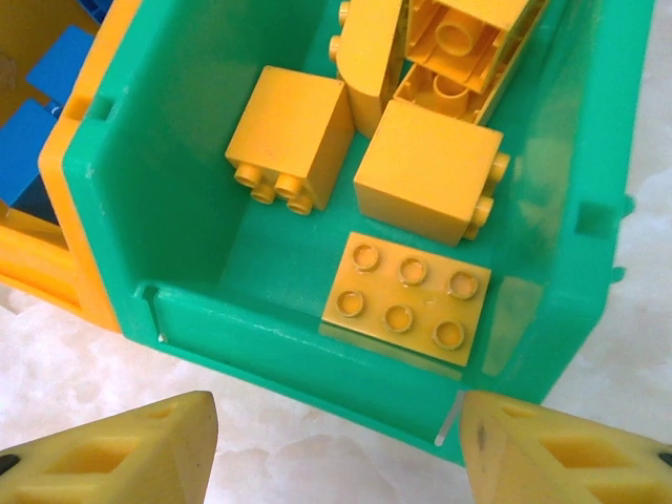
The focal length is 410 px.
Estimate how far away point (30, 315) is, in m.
0.187
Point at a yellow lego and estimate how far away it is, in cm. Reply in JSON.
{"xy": [292, 137], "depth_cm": 14.2}
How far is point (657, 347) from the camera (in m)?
0.135
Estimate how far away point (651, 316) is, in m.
0.138
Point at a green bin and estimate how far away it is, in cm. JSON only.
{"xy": [217, 277], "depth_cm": 16.4}
